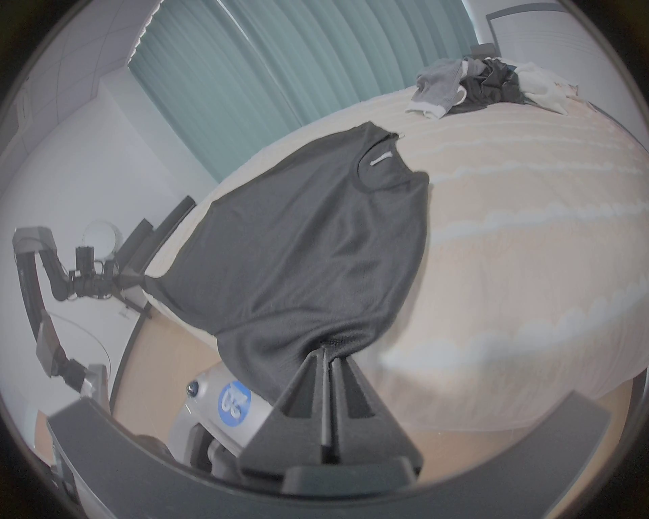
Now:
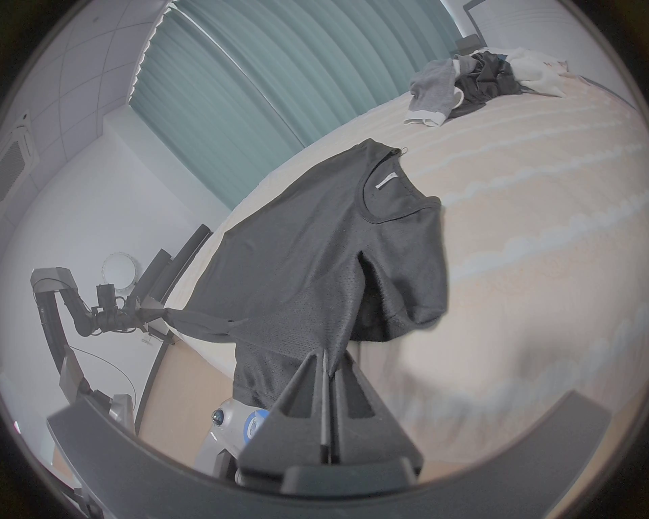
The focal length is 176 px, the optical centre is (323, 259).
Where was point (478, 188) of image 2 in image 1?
[466, 172]
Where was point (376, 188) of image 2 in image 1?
[371, 164]
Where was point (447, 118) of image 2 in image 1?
[447, 112]
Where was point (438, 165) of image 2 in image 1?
[431, 150]
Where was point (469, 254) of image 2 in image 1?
[450, 221]
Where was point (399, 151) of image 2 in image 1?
[396, 135]
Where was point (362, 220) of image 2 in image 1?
[354, 189]
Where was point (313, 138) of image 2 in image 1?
[311, 118]
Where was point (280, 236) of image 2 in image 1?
[271, 202]
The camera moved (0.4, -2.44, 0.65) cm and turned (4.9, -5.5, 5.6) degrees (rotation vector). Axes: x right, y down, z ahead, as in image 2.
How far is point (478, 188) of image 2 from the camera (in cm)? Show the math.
In image 1: (466, 172)
Lens distortion: too large to triangulate
Estimated depth ≈ 11.9 cm
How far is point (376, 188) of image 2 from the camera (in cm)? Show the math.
In image 1: (371, 164)
Lens distortion: too large to triangulate
Estimated depth ≈ 21.6 cm
